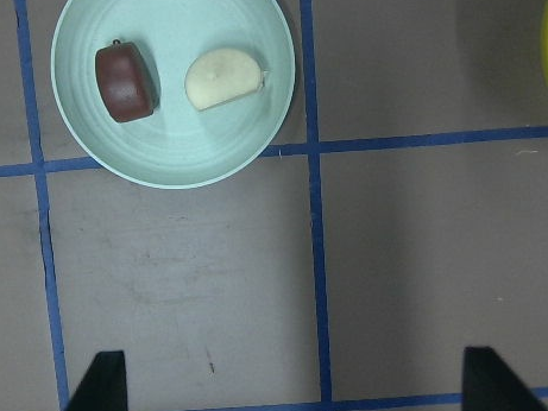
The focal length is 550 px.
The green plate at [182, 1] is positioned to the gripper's left.
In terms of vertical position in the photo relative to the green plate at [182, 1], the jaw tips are further down.
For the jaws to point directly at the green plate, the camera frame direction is up.
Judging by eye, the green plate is 18.3 inches from the camera.
